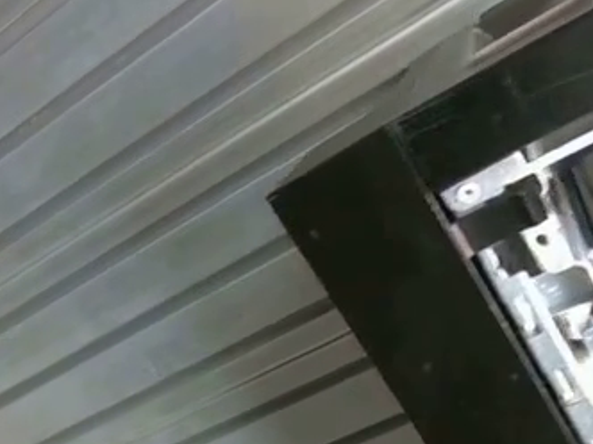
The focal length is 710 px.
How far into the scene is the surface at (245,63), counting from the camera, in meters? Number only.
0.340
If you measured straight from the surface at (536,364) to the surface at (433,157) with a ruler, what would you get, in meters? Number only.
0.060
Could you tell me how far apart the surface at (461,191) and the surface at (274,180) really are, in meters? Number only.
0.201
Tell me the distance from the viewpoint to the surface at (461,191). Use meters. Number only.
0.162
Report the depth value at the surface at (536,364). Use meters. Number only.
0.171
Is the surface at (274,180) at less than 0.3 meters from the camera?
no
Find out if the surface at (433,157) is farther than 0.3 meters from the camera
no
